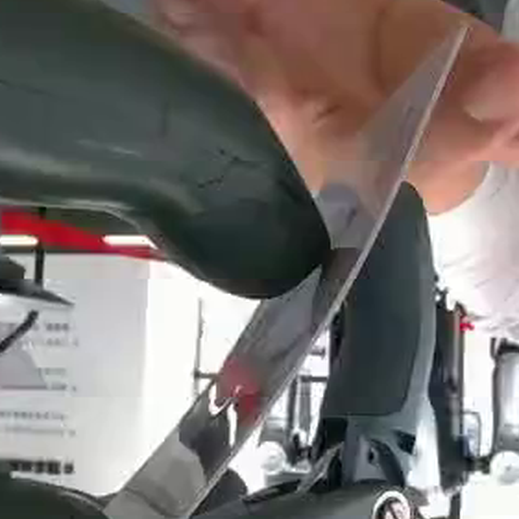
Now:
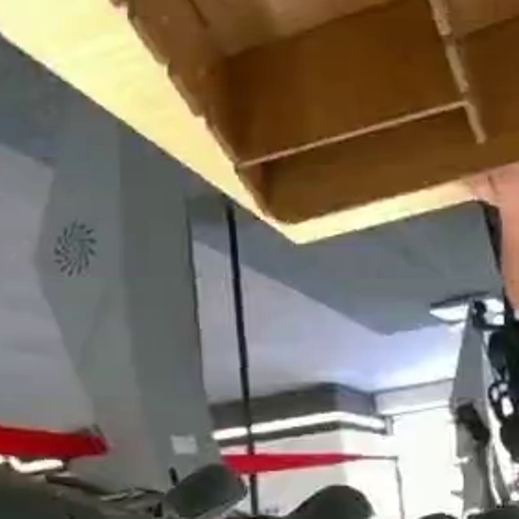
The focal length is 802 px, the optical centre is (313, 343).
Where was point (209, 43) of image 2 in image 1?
out of view
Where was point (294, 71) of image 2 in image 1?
out of view
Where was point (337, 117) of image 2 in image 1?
out of view
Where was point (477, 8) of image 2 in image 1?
out of view
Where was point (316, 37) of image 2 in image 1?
out of view
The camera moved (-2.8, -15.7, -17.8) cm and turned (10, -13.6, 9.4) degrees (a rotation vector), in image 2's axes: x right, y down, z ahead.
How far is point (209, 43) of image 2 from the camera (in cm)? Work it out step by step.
Same point in image 1: out of view, so can't triangulate
Depth by eye: about 33.0 cm
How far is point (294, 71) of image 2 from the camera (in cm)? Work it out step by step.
Same point in image 1: out of view, so can't triangulate
Depth by eye: about 32.7 cm
